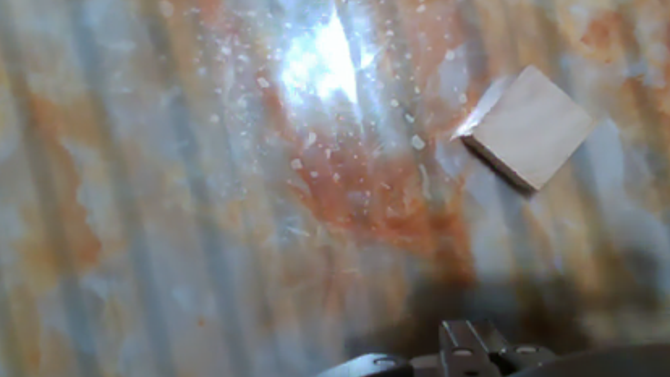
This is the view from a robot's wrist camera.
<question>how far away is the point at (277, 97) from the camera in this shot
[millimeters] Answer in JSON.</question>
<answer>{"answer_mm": 440}</answer>
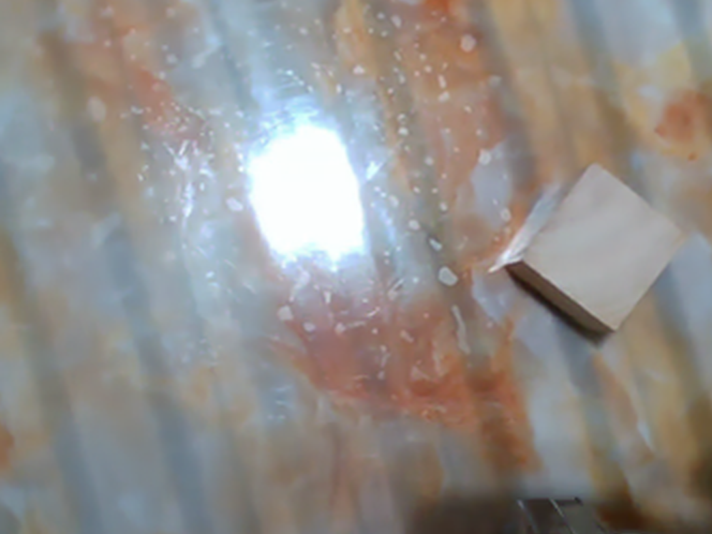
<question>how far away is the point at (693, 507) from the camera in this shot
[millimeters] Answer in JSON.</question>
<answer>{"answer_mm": 425}</answer>
